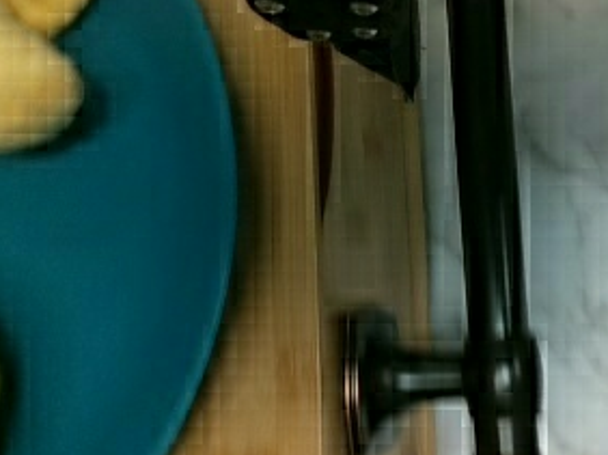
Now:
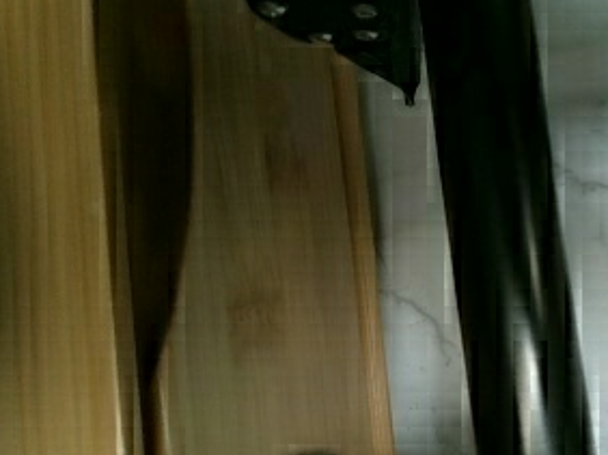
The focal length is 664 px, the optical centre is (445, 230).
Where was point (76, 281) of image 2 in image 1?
[297, 183]
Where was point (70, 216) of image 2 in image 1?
[295, 155]
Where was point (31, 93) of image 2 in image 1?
[280, 102]
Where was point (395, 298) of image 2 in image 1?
[436, 238]
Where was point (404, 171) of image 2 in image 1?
[444, 155]
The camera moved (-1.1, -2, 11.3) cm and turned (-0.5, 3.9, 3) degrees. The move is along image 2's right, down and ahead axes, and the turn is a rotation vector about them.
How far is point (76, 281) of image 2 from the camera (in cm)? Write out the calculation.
Same point in image 1: (297, 183)
Lens distortion: small
Corrected for the turn = (297, 183) rotated by (0.5, -3.9, -3) degrees = (246, 185)
Parallax in x = 246 - 76 = 170 px
Pixels from centre = 246 - 445 = -199 px
Depth = (focal length * move right - pixels from centre * move ahead) / parallax = (664 * (-1.1) - (-199) * 11.3) / 170 = (-730.4 - (-2248.7)) / 170 = 1518.3 / 170 = 8.9 cm
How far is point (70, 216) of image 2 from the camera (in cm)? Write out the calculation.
Same point in image 1: (295, 155)
Lens distortion: small
Corrected for the turn = (295, 155) rotated by (0.5, -3.9, -3) degrees = (243, 157)
Parallax in x = 243 - 70 = 173 px
Pixels from centre = 243 - 445 = -202 px
Depth = (focal length * move right - pixels from centre * move ahead) / parallax = (664 * (-1.1) - (-202) * 11.3) / 173 = (-730.4 - (-2282.6)) / 173 = 1552.2 / 173 = 9.0 cm
